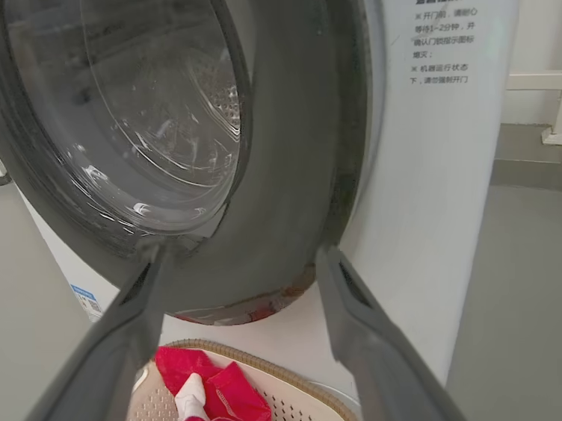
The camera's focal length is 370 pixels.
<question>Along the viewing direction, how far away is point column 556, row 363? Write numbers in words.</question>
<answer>fifty-nine centimetres</answer>
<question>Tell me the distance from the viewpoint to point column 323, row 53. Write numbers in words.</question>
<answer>twenty centimetres</answer>
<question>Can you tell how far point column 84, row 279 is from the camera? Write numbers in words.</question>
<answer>fifty-eight centimetres</answer>
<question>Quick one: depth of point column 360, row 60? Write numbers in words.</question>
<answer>twenty centimetres</answer>
